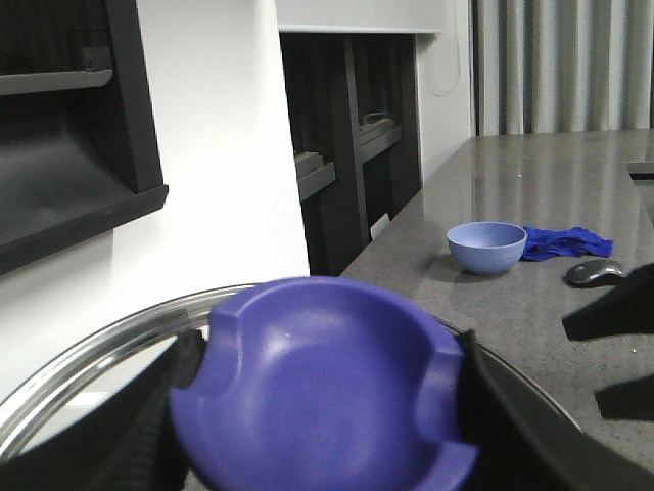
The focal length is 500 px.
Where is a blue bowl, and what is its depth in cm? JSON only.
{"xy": [473, 246], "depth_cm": 98.6}
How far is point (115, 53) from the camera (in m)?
0.412
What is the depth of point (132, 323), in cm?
19.0
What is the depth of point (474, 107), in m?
2.323
